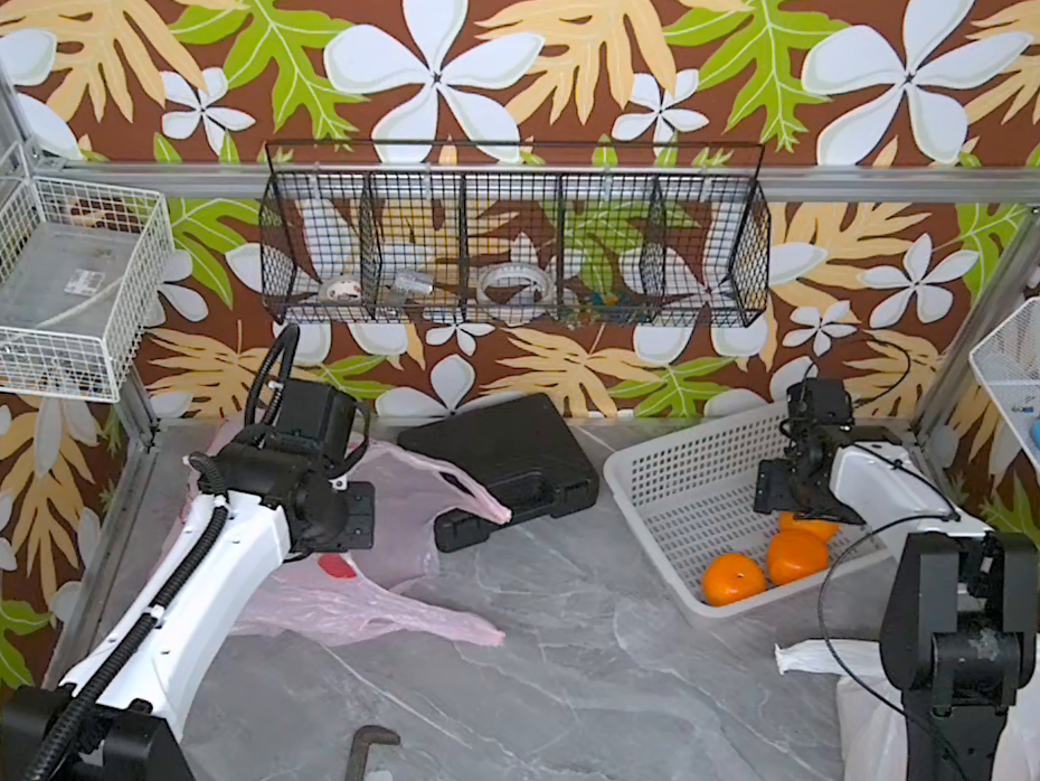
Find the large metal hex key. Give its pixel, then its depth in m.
(364, 737), 0.915 m
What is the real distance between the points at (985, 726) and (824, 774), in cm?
29.4
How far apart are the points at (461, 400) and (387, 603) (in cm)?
47.8
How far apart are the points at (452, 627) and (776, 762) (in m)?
0.391
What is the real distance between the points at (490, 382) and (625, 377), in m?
0.199
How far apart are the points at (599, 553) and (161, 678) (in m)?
0.698
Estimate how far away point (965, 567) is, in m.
0.650
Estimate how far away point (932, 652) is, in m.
0.620
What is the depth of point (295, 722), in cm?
94.5
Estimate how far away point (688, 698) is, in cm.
95.7
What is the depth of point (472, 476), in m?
0.941
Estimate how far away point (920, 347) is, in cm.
116.3
